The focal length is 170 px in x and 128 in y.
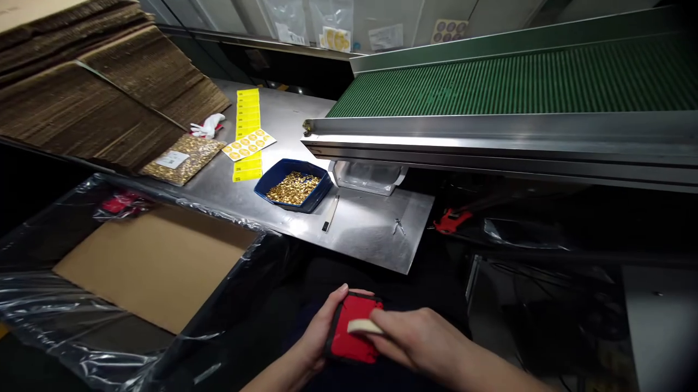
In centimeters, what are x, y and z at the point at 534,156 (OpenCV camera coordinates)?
(24.7, -7.2, 24.0)

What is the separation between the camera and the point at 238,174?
0.552 m

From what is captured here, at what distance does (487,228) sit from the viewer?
62.3 cm

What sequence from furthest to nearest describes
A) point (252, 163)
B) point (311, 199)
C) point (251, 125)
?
1. point (251, 125)
2. point (252, 163)
3. point (311, 199)

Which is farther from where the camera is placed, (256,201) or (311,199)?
(256,201)

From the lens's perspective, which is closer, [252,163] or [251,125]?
[252,163]

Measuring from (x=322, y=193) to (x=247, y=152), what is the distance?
353 mm

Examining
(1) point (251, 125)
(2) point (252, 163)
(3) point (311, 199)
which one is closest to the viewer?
(3) point (311, 199)

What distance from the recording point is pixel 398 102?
0.369 metres

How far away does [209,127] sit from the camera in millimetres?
620

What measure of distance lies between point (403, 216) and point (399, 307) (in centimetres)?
27.7

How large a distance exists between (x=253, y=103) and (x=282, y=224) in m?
0.684

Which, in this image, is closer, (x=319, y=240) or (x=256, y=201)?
(x=319, y=240)

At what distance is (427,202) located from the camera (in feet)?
1.621

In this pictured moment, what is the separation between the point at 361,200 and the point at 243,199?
0.354 metres

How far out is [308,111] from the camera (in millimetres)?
691

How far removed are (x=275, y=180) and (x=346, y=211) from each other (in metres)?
0.238

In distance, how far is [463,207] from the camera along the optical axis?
0.552 meters

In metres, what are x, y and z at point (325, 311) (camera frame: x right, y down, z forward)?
(-0.047, 0.238, 0.269)

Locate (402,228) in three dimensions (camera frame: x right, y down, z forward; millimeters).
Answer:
(123, 115, 461)

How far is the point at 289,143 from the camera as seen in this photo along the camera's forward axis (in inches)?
24.22

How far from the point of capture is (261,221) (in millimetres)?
491

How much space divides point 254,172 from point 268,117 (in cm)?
32.1
